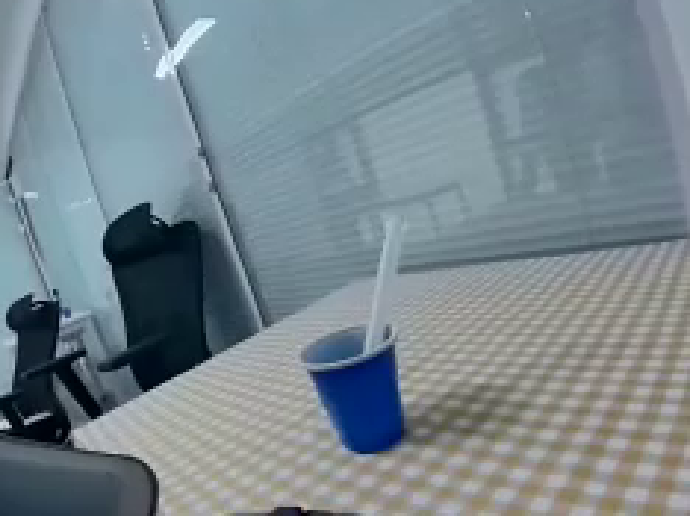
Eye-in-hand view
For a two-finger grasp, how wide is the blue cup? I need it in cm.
5.0
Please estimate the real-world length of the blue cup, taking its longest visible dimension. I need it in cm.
8.9
